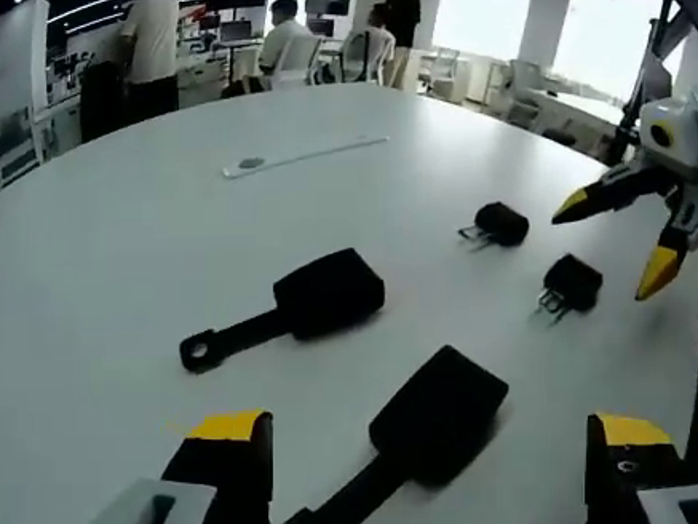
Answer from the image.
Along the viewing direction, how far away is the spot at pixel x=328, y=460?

About 16.5 cm.

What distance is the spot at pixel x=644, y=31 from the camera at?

About 204.5 cm.

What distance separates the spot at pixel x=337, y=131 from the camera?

About 59.9 cm.

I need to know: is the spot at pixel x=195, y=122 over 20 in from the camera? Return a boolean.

True

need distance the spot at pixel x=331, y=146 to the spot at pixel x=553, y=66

About 432.2 cm.

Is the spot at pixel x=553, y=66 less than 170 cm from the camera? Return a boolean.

False

